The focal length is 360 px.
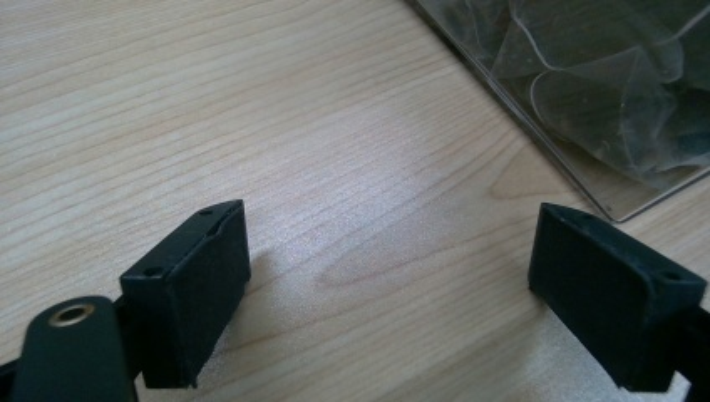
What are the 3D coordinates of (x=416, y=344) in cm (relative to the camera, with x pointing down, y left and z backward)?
(4.9, -2.1, -12.6)

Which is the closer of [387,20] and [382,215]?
[382,215]

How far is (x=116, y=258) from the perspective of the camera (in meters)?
0.133

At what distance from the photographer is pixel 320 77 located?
0.173m

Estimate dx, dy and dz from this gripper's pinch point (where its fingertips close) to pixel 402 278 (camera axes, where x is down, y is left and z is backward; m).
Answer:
(0.021, -0.008, -0.022)

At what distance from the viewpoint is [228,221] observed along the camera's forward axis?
0.089 meters

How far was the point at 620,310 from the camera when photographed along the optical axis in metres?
0.073

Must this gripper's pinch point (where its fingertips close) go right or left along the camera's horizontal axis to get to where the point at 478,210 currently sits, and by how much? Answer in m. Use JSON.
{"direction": "right", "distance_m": 0.041}

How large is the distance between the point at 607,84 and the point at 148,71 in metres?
0.200

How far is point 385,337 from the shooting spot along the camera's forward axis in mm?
126

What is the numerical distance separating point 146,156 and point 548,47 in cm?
17.7

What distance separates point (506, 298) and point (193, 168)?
0.133m

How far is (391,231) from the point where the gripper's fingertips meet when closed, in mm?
30

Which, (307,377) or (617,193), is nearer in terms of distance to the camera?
(307,377)

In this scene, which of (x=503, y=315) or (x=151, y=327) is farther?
(x=503, y=315)

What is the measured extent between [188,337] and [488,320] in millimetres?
101

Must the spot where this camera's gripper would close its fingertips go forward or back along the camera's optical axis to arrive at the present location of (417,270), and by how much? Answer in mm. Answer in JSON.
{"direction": "forward", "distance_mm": 23}

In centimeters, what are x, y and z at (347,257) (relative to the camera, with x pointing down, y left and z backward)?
(2.1, 0.3, -13.8)

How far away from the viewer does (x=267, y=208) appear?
14.5 centimetres

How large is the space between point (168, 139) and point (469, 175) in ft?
0.425

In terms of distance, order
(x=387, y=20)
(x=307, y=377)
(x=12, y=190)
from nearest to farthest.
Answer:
(x=307, y=377) → (x=12, y=190) → (x=387, y=20)

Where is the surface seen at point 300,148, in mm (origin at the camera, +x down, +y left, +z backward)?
(-23, 23, -156)

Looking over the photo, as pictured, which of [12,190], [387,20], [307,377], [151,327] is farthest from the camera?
[387,20]

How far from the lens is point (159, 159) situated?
151 millimetres

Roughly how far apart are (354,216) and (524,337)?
2.97 inches

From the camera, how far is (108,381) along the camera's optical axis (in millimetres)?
50

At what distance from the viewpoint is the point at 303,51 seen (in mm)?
180
